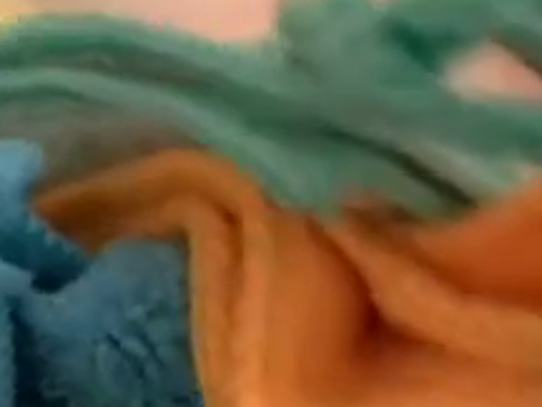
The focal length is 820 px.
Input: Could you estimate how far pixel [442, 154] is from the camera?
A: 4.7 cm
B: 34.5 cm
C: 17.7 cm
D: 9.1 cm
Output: D: 9.1 cm
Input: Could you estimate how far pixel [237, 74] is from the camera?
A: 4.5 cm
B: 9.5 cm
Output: B: 9.5 cm
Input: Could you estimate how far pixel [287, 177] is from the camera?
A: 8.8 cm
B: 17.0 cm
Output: A: 8.8 cm
